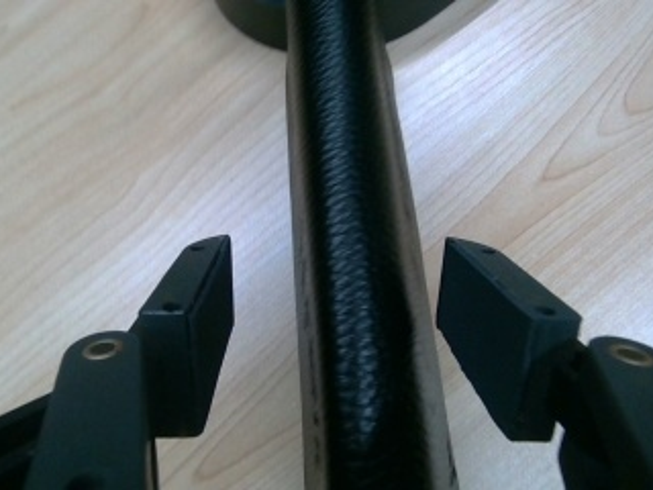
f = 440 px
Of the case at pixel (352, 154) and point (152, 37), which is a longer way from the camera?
Farther: point (152, 37)

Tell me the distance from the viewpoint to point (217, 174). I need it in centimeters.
Close to 21.1 cm.

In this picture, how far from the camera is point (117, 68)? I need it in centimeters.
23.8 cm.

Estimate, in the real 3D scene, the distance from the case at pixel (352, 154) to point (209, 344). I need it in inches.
Approximately 2.1 in.

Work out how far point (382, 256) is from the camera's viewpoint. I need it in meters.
It's about 0.093 m away.

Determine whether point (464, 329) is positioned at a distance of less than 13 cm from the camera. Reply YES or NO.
YES.

